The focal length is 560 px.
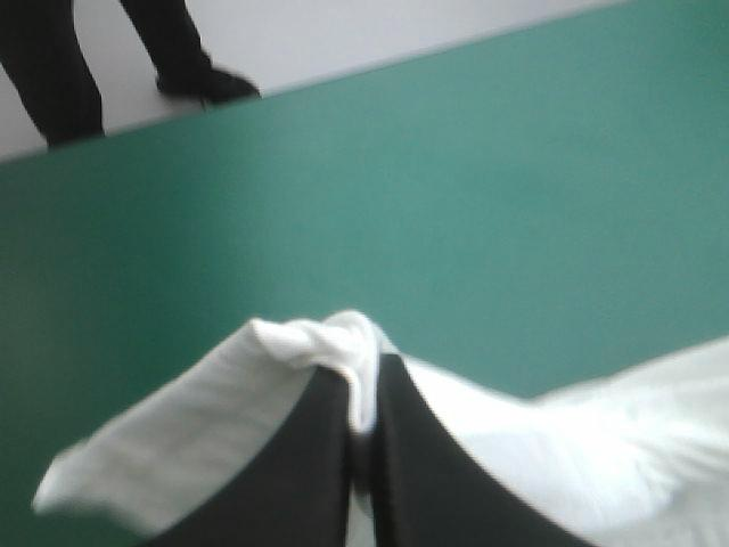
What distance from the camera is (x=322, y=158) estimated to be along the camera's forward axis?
55.3 centimetres

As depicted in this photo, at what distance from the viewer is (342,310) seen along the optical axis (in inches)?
19.01

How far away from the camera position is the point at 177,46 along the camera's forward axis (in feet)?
3.833

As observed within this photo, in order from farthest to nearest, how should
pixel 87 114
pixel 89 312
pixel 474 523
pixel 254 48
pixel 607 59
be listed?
1. pixel 254 48
2. pixel 87 114
3. pixel 607 59
4. pixel 89 312
5. pixel 474 523

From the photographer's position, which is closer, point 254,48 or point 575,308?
point 575,308

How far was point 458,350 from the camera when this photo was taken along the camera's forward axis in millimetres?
467

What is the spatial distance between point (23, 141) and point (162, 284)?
1.055 m

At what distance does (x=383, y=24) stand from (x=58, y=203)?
1047 mm

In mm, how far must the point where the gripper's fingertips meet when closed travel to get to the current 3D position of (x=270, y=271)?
388

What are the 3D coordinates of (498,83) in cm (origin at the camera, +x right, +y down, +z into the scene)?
(14.6, -17.1, 59.6)

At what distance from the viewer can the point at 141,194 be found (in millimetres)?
533

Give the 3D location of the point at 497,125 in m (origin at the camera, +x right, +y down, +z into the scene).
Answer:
(0.139, -0.121, 0.571)

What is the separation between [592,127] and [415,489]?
570mm

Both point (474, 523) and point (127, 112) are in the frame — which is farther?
point (127, 112)

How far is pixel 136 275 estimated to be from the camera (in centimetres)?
49.6

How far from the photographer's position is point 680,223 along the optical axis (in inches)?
20.55

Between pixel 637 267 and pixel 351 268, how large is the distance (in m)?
0.252

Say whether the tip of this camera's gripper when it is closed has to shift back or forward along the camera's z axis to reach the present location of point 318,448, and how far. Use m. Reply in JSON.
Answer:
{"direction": "back", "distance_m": 0.040}

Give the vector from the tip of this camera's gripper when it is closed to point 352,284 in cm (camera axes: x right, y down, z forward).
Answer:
(-0.8, 0.3, 37.4)

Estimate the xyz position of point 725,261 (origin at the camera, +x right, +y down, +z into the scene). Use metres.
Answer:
(0.323, 0.014, 0.505)

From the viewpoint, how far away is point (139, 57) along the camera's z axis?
1.384m

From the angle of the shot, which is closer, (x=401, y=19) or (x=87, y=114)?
(x=87, y=114)

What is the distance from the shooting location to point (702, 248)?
51.0cm

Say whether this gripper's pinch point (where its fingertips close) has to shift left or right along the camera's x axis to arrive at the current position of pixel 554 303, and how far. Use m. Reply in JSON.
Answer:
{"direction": "right", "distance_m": 0.165}

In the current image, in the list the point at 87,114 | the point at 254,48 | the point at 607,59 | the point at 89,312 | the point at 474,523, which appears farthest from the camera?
the point at 254,48

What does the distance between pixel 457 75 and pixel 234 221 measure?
11.13 inches
